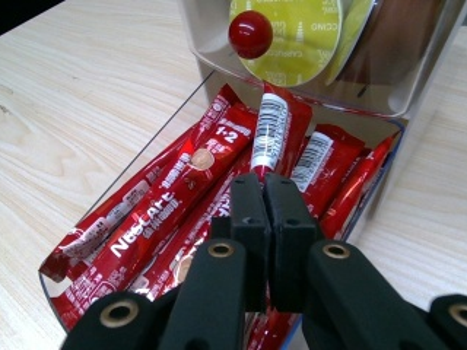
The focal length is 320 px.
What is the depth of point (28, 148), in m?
0.316
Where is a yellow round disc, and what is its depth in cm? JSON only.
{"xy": [305, 19], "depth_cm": 13.0}
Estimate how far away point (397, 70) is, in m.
0.121
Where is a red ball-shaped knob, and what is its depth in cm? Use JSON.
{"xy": [251, 35], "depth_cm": 11.9}
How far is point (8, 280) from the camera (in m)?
0.227
